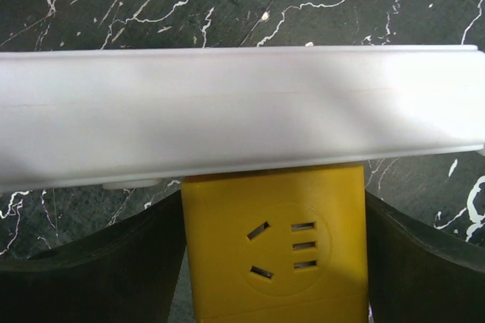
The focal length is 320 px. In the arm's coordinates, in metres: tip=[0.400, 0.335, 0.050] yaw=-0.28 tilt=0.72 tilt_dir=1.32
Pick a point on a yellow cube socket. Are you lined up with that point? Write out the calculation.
Yellow cube socket: at (275, 221)
Where the gripper would land if lowered straight down: (270, 195)
Error right in the picture ≈ 0.002 m
Error up in the picture ≈ 0.008 m (measured parallel to the ground, though from here the point appears below the landing spot)
Picture right, in the arm's axes = (cos(yaw), sin(yaw)) = (cos(-0.28), sin(-0.28)) = (0.961, -0.276)
Picture up, in the arm's axes = (-sin(yaw), cos(yaw)) = (0.276, 0.961)
Move = error right × picture right + error up × picture up = 0.002 × (0.961, -0.276) + 0.008 × (0.276, 0.961) = (0.004, 0.007) m
Goal = tip + move = (0.400, 0.335) + (0.004, 0.007) = (0.404, 0.342) m
Distance to move = √(0.004² + 0.007²) = 0.008 m
Lined up (within 0.02 m)? 0.008 < 0.02, so yes
